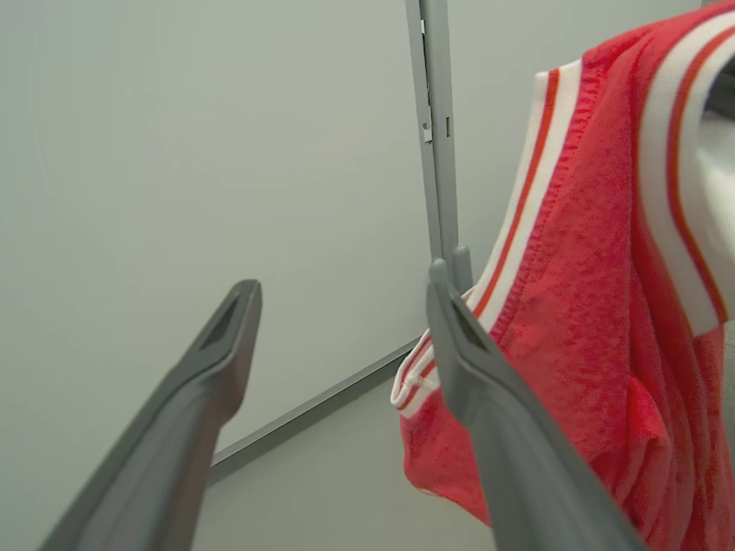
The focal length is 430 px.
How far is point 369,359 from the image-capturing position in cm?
87.8

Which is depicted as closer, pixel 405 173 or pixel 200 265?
pixel 200 265

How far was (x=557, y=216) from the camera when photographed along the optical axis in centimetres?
15.4

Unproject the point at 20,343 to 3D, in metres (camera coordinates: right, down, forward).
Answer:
(-0.458, 0.088, 0.511)

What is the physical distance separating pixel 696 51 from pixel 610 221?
5.3 centimetres

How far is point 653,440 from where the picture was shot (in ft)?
0.515

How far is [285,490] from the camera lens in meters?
0.717

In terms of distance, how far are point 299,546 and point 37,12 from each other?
76.7 centimetres

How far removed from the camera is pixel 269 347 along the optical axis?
730mm

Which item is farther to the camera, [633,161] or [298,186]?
[298,186]

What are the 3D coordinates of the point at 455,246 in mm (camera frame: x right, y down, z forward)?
(184, -61, 920)

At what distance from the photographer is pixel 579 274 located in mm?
156

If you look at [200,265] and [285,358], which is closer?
[200,265]

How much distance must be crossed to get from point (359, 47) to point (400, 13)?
9.2cm

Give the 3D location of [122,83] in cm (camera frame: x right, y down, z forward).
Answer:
(-28.9, -22.9, 48.7)

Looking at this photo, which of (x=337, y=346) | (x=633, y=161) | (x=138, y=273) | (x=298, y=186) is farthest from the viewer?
(x=337, y=346)

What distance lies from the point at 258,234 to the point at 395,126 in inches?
11.83

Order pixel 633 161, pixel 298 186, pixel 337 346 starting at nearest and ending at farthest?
pixel 633 161 < pixel 298 186 < pixel 337 346

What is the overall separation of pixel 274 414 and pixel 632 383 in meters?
0.717

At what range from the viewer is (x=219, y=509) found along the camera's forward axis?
2.277 ft

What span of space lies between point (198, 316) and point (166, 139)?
26.1cm

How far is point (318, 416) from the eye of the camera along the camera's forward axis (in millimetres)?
867

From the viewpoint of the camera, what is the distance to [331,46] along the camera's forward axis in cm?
63.4
